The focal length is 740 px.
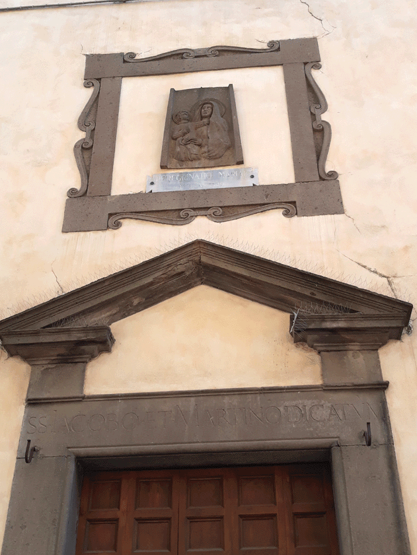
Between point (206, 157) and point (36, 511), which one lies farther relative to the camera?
point (206, 157)

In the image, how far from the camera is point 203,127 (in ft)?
17.5

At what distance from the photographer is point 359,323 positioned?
13.8 ft

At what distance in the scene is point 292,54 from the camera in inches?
227

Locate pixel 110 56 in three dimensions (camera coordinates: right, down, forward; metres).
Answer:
(-0.80, -1.79, 5.94)

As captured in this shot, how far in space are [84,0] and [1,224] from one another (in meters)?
2.52

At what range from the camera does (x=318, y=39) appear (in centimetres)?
587

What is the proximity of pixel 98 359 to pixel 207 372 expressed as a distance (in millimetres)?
663

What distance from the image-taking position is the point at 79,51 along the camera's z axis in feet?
19.8

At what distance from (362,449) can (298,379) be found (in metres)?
0.52

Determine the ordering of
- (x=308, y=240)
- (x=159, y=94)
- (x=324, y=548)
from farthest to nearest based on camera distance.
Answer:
(x=159, y=94) → (x=308, y=240) → (x=324, y=548)

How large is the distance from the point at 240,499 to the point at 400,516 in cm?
88

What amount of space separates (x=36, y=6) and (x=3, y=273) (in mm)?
2844

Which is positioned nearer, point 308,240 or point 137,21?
point 308,240

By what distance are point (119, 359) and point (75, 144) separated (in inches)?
72.8

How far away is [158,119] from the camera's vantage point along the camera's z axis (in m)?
5.51

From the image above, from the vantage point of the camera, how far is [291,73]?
5632mm

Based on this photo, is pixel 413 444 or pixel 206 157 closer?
pixel 413 444

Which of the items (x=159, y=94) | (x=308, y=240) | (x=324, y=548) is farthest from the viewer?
(x=159, y=94)

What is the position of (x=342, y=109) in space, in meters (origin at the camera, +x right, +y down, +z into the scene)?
(0.99, -1.24, 5.39)

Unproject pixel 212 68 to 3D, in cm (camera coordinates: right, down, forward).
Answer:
(3, -164, 575)

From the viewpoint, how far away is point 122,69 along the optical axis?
5.83 meters

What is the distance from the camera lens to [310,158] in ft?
16.8
